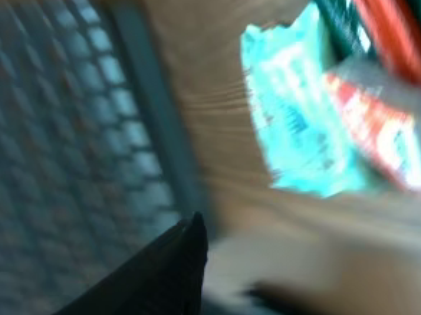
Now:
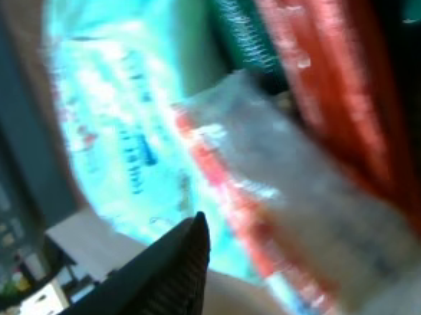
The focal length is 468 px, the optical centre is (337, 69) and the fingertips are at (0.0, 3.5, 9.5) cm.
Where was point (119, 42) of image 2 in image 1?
[288, 57]
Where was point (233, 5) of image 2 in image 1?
[345, 26]
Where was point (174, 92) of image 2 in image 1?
[318, 75]
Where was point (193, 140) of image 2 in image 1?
[336, 84]
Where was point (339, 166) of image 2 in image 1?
[405, 79]
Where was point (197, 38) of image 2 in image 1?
[326, 46]
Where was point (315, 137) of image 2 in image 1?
[392, 72]
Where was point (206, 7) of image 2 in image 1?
[329, 32]
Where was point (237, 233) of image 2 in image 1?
[361, 124]
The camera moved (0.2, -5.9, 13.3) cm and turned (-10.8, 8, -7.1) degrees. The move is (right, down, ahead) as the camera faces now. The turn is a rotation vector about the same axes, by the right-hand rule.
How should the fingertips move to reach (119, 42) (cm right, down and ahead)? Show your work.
Same point in image 1: (288, 57)
Lens distortion: small
Without the rotation = (288, 57) rotated by (10.8, -8, 7.1) degrees = (226, -45)
Disparity in x = 226 - 119 = 107 px
Pixels from centre = 226 - 337 = -111 px
Depth = (focal length * move right - pixels from centre * move ahead) / disparity = (468 * 0.2 - (-111) * 13.3) / 107 = (93.6 - (-1476.3)) / 107 = 1569.9 / 107 = 14.7 cm
Right of the camera = (x - centre x) * depth / focal length = (119 - 337) * 14.7 / 468 = -6.8 cm
Down from the camera = (y - centre y) * depth / focal length = (42 - 69) * 14.7 / 468 = -0.8 cm
Offset = (right, down, depth) - fingertips = (-6.8, -0.8, 14.7) - (0.0, 3.5, 9.5) = (-6.8, -4.3, 5.2) cm
Between the fingers? no
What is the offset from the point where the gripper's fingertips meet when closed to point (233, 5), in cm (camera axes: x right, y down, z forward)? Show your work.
Same point in image 1: (345, 26)
Lens distortion: small
Without the rotation = (345, 26) rotated by (10.8, -8, 7.1) degrees = (290, -69)
Disparity in y = -69 - 5 = -74 px
Pixels from centre = -69 - 69 = -138 px
Depth = (focal length * move down - pixels from centre * move ahead) / disparity = (468 * (-5.9) - (-138) * 13.3) / (-74) = (-2761.2 - (-1835.4)) / (-74) = -925.8 / (-74) = 12.5 cm
Right of the camera = (x - centre x) * depth / focal length = (233 - 337) * 12.5 / 468 = -2.8 cm
Down from the camera = (y - centre y) * depth / focal length = (5 - 69) * 12.5 / 468 = -1.7 cm
Offset = (right, down, depth) - fingertips = (-2.8, -1.7, 12.5) - (0.0, 3.5, 9.5) = (-2.8, -5.2, 3.0) cm
Between the fingers? no
